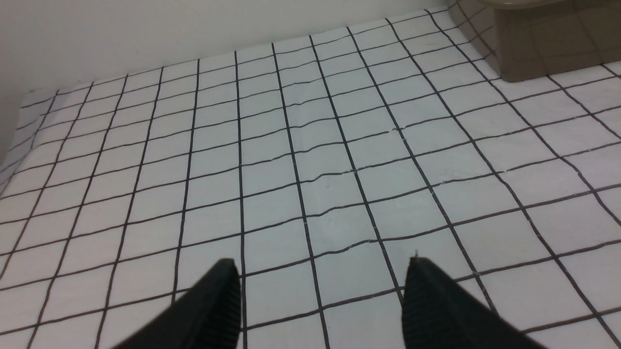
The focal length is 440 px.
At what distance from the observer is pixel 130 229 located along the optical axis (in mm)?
348

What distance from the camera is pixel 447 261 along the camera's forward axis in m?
0.273

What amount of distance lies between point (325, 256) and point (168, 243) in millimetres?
122

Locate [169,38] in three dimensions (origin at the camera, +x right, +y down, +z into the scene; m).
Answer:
(-0.177, -0.176, 0.545)

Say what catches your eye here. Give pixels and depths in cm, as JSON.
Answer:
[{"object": "box", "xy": [538, 53], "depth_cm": 37.4}]

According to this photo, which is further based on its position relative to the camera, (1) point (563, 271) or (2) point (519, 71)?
(2) point (519, 71)

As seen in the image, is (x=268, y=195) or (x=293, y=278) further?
(x=268, y=195)

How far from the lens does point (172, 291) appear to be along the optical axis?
29.4 centimetres

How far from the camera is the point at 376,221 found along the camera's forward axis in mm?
307

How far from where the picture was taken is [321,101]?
1.430 ft

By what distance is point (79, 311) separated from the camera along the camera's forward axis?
0.296m

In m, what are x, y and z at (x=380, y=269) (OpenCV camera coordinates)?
(0.043, 0.057, 0.278)

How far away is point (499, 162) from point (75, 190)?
36.2 centimetres

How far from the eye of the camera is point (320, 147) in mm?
381

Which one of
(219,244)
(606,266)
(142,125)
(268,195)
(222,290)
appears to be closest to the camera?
(222,290)

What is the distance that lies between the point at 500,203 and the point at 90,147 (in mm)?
388

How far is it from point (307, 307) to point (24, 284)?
216 mm

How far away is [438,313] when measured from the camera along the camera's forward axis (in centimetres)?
9.1
